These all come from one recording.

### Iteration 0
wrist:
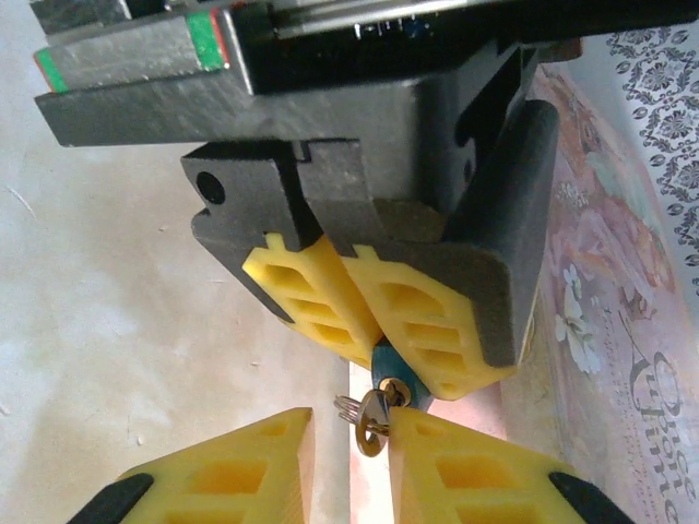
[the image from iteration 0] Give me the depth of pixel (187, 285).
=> Approx. 14.9 centimetres.

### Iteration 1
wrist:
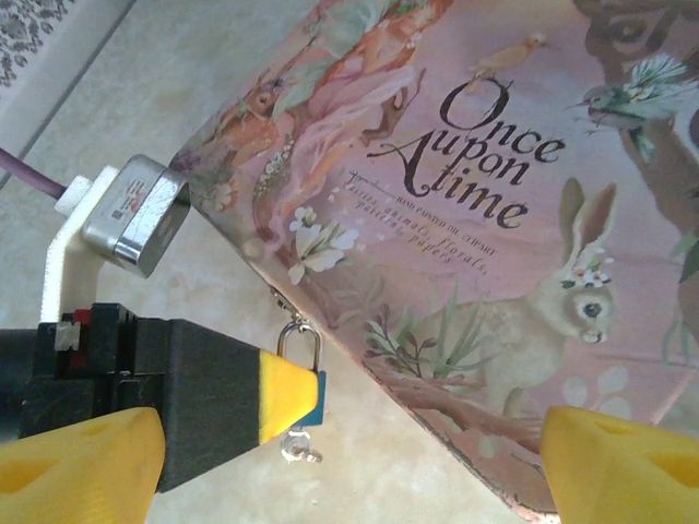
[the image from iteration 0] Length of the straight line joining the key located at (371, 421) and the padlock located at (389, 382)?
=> Approx. 0.9 centimetres.

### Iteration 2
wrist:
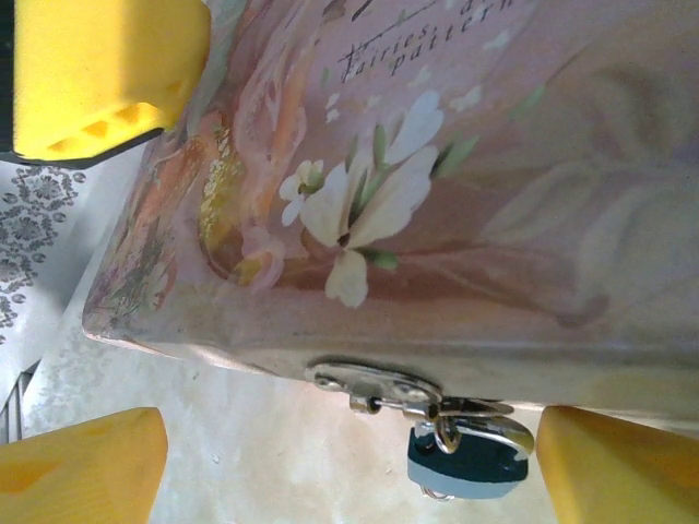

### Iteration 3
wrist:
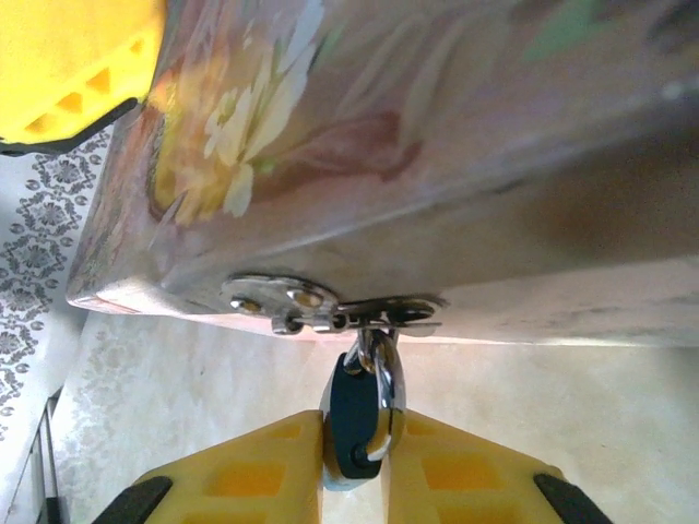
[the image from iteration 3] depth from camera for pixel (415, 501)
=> Approx. 5.8 centimetres.
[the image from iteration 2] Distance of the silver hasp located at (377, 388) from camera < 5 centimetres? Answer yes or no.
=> No.
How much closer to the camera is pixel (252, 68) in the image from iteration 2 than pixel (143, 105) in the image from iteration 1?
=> 35.1 centimetres.
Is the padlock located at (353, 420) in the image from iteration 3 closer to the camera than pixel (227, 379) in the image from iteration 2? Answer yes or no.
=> Yes.
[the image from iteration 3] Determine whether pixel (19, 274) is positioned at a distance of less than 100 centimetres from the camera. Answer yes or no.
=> Yes.
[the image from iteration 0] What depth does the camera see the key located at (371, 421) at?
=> Approx. 9.4 centimetres.
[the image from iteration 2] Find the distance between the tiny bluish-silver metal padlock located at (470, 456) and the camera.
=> Approx. 7.8 centimetres.
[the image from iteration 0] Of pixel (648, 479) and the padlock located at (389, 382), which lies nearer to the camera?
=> The padlock located at (389, 382).
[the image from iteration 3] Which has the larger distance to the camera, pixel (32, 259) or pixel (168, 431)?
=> Pixel (32, 259).
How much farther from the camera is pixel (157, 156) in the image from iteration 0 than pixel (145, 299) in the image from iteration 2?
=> 4.8 centimetres.
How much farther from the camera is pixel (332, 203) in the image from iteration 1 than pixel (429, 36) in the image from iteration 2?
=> 11.7 centimetres.
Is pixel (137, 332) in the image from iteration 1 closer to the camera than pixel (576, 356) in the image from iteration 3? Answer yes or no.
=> No.
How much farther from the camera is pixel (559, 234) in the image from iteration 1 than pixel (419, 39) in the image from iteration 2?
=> 6.9 centimetres.
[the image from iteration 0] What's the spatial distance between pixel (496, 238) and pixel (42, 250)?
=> Approx. 12.9 centimetres.
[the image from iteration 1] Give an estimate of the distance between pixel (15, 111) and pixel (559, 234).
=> Approx. 70.8 centimetres.
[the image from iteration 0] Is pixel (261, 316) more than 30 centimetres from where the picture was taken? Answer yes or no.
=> No.
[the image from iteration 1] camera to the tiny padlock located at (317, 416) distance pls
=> Approx. 19.1 centimetres.
